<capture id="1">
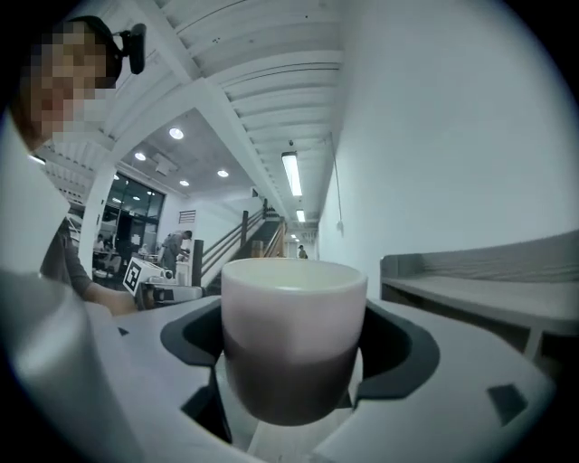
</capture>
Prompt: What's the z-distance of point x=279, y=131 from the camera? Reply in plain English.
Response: It's 5.1 ft away.

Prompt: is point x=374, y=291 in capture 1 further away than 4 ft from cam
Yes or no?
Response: no

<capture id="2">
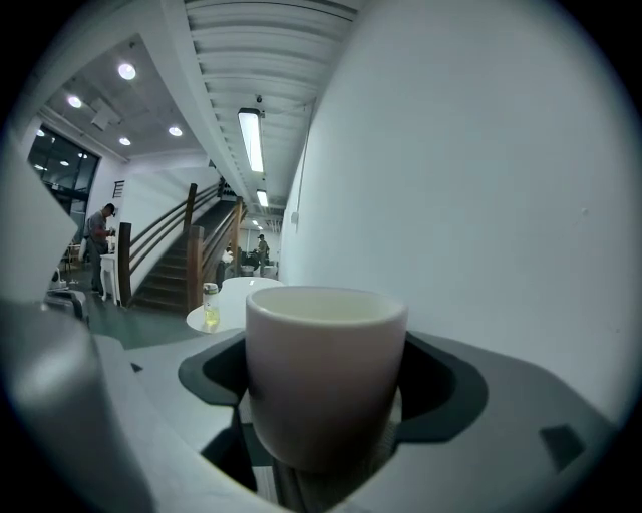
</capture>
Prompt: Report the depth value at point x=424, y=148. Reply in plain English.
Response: Looks like 0.5 ft.

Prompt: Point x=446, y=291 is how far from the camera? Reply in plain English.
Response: 0.4 ft.

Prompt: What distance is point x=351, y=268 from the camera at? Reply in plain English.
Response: Roughly 1.0 ft from the viewpoint.

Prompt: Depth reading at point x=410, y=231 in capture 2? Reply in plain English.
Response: 0.5 ft or so.

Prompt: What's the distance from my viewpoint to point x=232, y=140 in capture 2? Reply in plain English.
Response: Somewhere near 5.5 ft.

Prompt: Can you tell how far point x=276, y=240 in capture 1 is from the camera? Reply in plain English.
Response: About 12.7 ft.

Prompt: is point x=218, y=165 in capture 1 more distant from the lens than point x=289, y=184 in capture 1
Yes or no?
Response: yes

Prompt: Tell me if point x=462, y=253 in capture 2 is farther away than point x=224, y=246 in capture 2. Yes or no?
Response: no

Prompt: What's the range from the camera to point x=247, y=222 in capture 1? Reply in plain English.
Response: About 16.3 ft.

